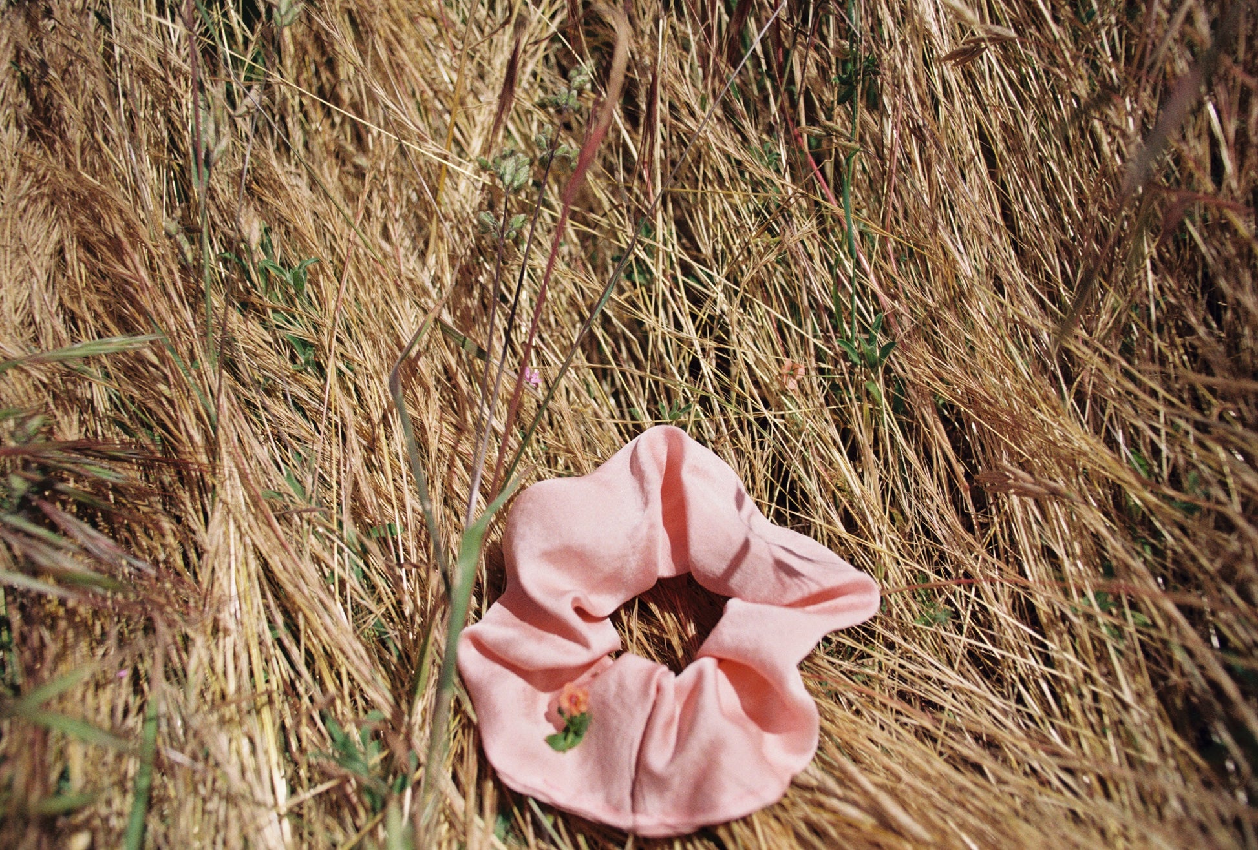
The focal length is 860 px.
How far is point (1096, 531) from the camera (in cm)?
24.7
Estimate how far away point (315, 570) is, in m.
0.255
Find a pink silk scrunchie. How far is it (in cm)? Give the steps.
Position in the image: (637, 698)
Endpoints: (606, 823), (704, 449)
Apparent span = √((704 - 606)² + (823 - 449)²) = 387 px
True span ≈ 11.0 cm
Distance = focal length × true span / apparent span = 860 × 11.0 / 387 = 24.4 cm
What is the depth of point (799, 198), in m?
0.314
